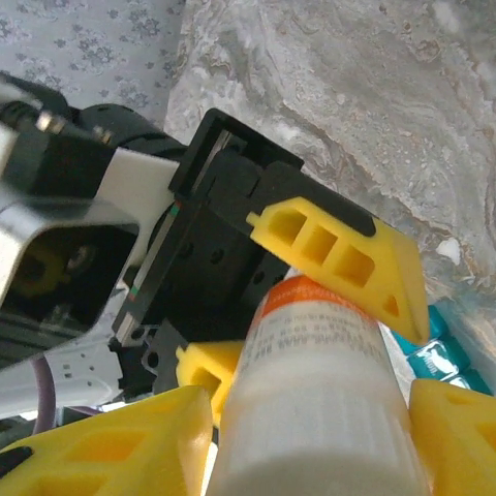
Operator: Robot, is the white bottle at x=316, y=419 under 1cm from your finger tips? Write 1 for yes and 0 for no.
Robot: 0
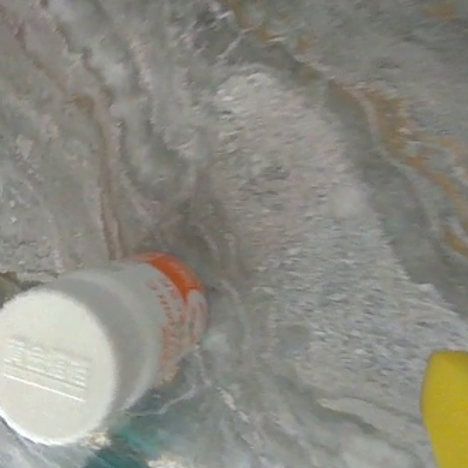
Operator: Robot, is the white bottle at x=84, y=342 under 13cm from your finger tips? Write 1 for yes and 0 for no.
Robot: 1
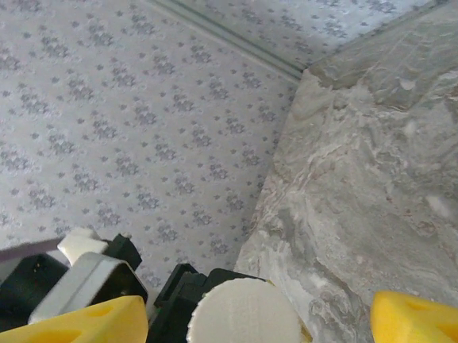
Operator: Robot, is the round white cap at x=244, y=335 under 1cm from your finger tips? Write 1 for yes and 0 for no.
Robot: 0
